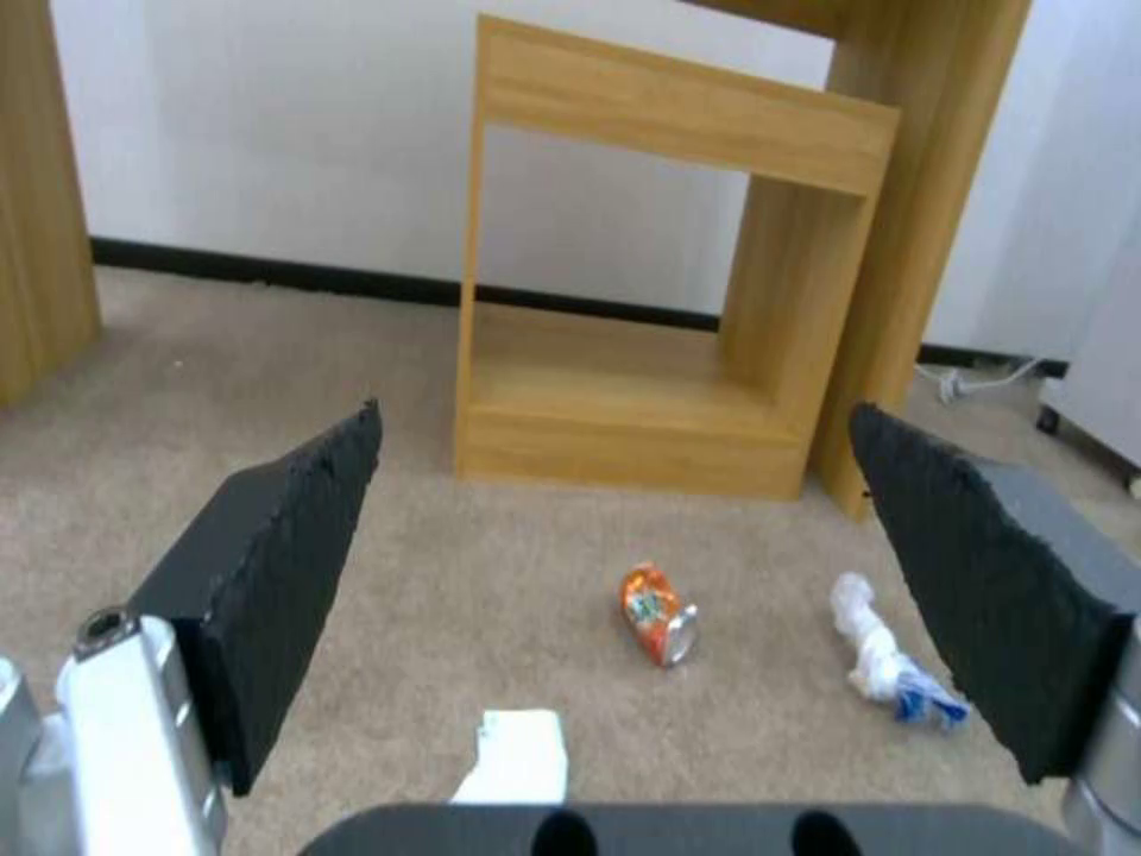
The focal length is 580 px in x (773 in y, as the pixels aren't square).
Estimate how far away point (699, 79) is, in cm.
74.5
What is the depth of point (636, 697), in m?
0.630
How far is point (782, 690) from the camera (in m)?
0.670
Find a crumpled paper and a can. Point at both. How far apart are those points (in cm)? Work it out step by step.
Crumpled paper: at (886, 659), depth ≈ 65.6 cm
Can: at (655, 611), depth ≈ 67.9 cm
Offset in the image plane ≈ 26.3 cm
Depth offset = 67.9 − 65.6 = 2.3 cm
Total distance = √(offset in the image plane² + depth offset²) = √(26.3² + 2.3²) = 26.4 cm
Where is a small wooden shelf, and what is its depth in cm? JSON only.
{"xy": [664, 257], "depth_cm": 141.8}
